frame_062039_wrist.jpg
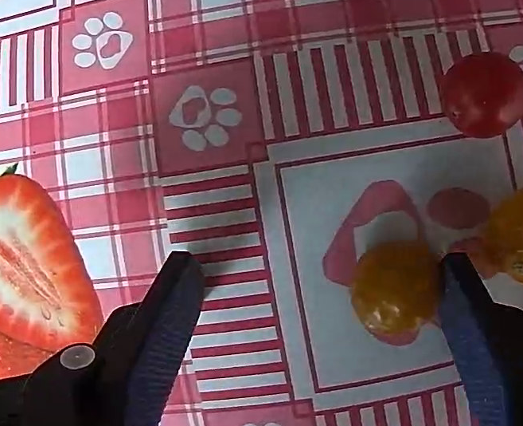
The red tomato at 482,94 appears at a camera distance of 4 in.
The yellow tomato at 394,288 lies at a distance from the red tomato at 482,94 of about 2 in.
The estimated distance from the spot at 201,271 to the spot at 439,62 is 3 in.
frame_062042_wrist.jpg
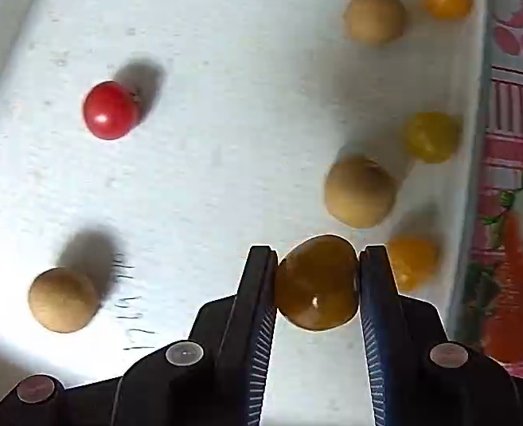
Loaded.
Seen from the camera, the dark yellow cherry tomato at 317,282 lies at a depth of 4 in.
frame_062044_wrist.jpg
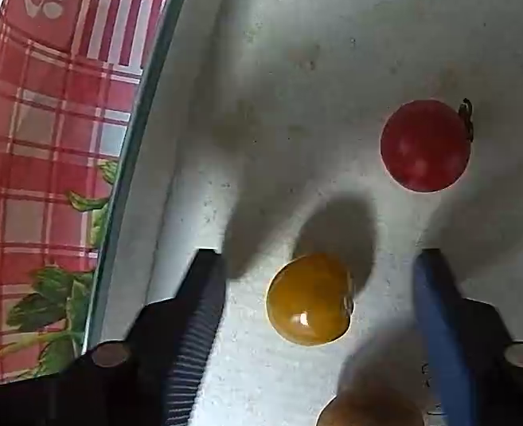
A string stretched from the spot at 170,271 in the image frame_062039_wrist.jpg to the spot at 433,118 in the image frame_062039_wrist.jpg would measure 3 in.
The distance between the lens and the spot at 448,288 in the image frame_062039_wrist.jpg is 4 in.
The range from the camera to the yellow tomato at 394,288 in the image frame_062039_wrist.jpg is 4 in.
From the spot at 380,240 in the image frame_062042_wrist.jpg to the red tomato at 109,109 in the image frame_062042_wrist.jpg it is 5 in.
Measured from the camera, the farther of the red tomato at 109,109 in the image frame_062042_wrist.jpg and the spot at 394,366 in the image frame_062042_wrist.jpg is the red tomato at 109,109 in the image frame_062042_wrist.jpg.
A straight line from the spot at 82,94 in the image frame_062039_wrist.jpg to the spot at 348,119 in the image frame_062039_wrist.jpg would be 3 in long.
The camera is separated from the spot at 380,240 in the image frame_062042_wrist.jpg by 8 in.
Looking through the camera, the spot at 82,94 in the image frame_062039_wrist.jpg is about 5 in away.
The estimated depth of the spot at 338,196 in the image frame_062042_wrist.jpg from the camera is 7 in.
